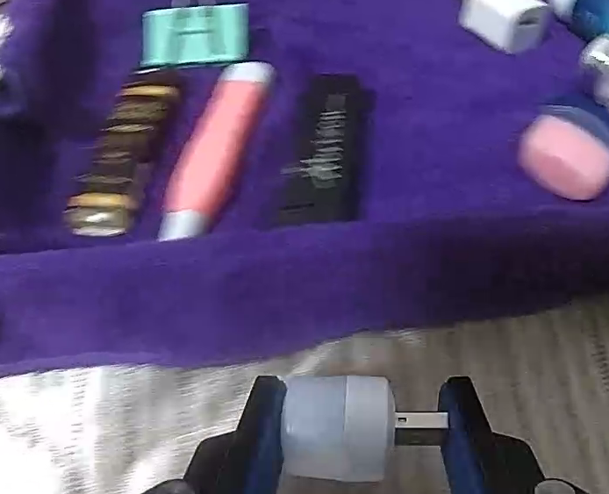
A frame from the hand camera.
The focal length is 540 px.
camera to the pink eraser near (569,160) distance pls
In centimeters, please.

16.9 cm

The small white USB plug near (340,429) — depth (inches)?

4.1 in

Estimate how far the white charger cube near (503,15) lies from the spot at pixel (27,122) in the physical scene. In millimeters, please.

204 mm

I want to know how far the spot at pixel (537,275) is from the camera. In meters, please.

0.141 m

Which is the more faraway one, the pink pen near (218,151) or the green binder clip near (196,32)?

The green binder clip

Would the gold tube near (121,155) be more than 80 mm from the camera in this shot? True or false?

True

